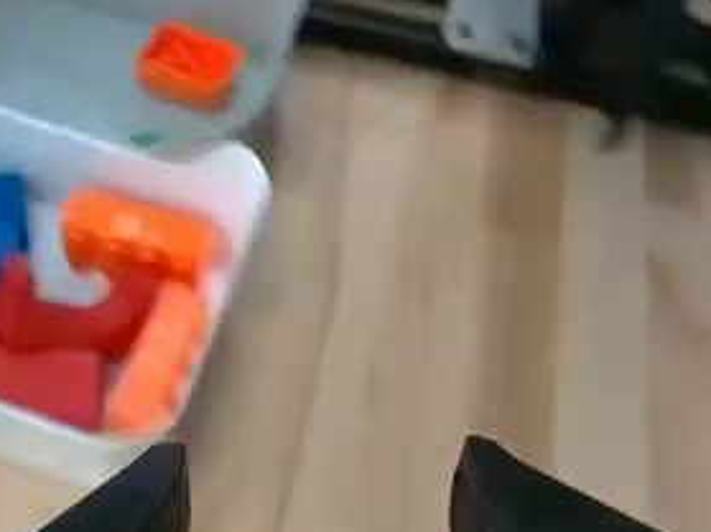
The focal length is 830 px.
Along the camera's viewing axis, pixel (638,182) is 48.1 cm out.
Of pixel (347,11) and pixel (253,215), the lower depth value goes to pixel (253,215).
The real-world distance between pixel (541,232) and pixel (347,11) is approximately 16.7 cm.
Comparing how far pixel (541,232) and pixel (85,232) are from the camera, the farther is pixel (541,232).
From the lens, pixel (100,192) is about 37.1 cm away.
